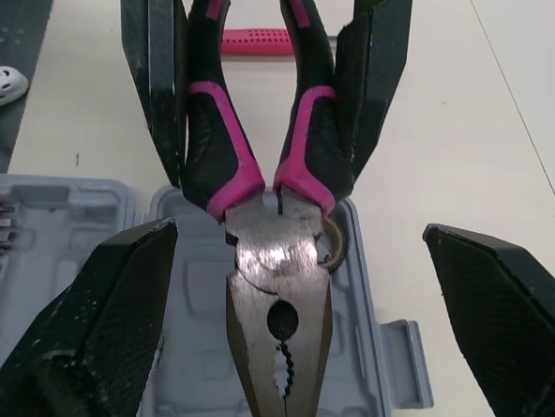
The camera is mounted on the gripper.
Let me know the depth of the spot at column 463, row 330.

around 8.3 centimeters

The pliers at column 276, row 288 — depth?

around 9.0 centimeters

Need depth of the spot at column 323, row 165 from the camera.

around 10.2 centimeters

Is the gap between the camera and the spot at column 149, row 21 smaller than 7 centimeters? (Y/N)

N

